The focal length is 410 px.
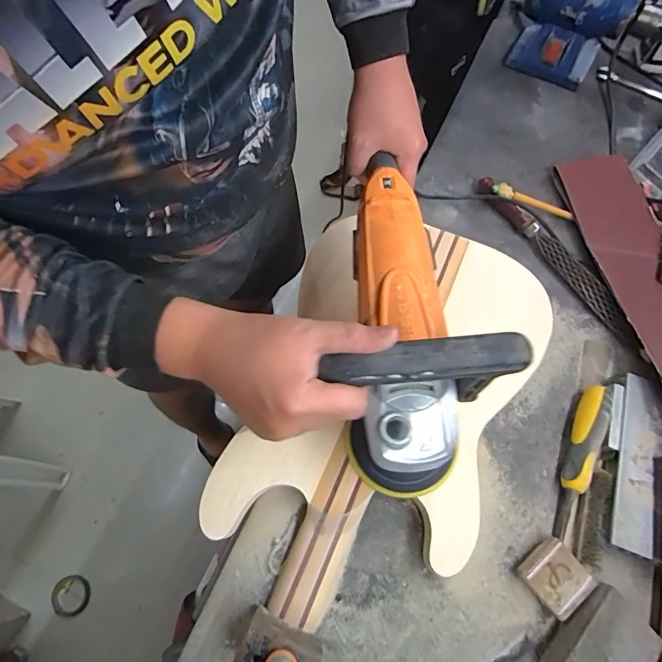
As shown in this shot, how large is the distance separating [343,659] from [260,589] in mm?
106

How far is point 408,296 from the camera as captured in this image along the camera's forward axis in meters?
0.38

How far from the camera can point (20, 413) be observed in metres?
1.24

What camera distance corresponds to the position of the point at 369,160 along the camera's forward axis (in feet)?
1.52

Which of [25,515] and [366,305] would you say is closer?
[366,305]

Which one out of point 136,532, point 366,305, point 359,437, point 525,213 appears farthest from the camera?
point 136,532

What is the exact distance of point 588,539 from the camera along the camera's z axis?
44.7 cm

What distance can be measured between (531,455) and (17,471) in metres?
1.18

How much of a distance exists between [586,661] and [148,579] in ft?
3.50

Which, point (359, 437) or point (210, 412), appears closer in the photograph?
point (359, 437)

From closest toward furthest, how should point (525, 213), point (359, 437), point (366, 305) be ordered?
point (366, 305) → point (359, 437) → point (525, 213)

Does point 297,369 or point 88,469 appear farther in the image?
point 88,469

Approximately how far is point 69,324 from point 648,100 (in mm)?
966

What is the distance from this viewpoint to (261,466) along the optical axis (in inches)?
17.63

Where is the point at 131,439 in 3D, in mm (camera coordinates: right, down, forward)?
(-598, 324, 1241)

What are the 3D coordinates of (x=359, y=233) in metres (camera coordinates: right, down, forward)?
(0.029, -0.100, 0.427)

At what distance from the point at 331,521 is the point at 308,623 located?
0.10 m

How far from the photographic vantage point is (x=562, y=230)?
2.011ft

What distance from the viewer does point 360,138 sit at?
44.6 cm

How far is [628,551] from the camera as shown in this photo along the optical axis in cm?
44.6

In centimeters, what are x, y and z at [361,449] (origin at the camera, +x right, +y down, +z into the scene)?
(3.3, 12.7, 44.6)

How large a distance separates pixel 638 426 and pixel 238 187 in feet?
1.71

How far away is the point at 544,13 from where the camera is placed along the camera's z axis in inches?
27.32
